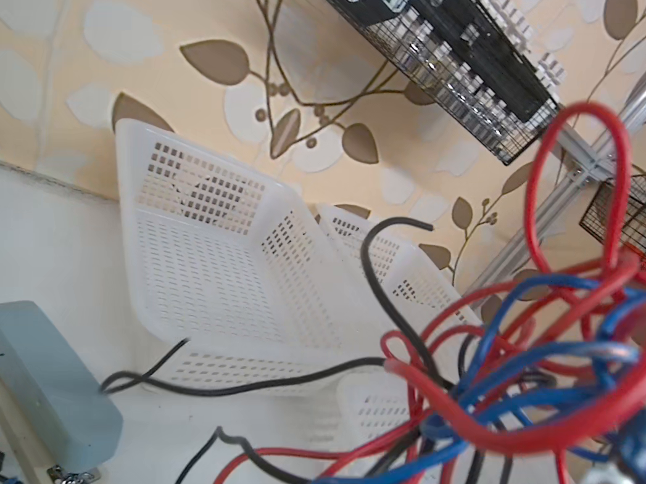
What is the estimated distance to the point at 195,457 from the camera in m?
0.335

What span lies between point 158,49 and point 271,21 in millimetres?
141

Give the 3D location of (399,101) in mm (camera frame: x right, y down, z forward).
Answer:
(119, -199, 659)

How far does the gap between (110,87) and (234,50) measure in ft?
0.513

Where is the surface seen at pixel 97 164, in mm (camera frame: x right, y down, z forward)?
(-296, -93, 560)

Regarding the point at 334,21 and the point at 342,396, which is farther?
the point at 334,21

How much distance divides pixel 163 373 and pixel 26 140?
0.367 m

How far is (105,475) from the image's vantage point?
283 millimetres

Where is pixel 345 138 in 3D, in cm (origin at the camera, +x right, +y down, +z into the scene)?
(3.6, -14.8, 66.2)

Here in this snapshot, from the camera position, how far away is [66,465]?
242 millimetres

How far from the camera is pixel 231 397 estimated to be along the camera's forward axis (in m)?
0.406

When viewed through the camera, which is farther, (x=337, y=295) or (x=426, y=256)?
(x=426, y=256)

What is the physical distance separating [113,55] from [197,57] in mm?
94

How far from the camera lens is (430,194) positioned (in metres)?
0.779

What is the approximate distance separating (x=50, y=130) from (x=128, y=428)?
1.234 feet

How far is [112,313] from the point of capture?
16.08 inches

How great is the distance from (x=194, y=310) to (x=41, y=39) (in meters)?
0.323

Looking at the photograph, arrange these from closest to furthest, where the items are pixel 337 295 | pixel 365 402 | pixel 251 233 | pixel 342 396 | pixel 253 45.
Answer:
pixel 342 396, pixel 365 402, pixel 337 295, pixel 253 45, pixel 251 233

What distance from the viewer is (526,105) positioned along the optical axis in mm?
523

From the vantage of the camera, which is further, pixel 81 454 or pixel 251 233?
pixel 251 233

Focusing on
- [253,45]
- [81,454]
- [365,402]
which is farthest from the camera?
[253,45]

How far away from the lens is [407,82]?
2.124ft

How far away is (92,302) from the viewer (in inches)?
15.97
